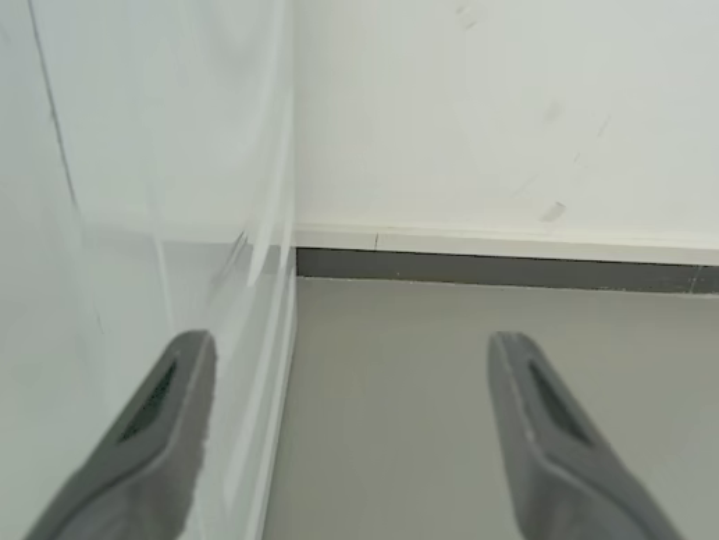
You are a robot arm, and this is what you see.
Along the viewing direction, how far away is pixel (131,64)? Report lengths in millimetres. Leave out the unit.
197

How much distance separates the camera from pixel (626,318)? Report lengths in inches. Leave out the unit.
33

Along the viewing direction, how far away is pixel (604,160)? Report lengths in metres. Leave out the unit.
0.79

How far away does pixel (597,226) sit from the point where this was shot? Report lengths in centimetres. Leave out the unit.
83

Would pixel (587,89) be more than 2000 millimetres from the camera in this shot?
No

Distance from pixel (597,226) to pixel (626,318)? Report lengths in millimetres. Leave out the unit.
117

